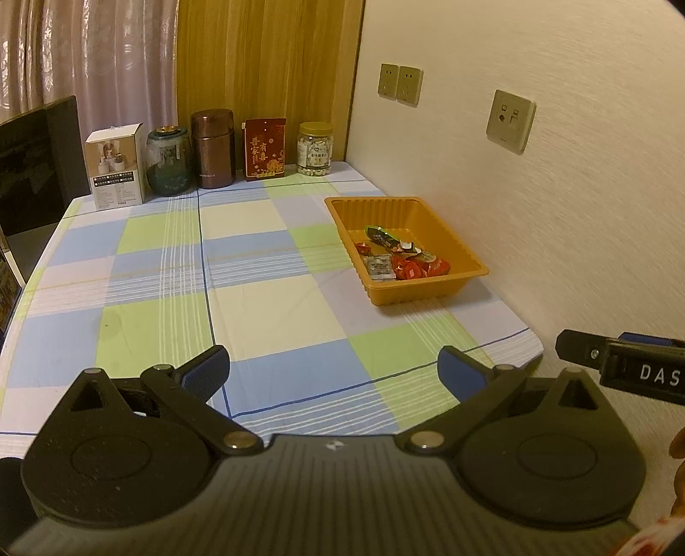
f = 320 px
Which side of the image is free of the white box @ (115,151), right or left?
right
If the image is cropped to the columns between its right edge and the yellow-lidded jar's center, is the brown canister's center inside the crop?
no
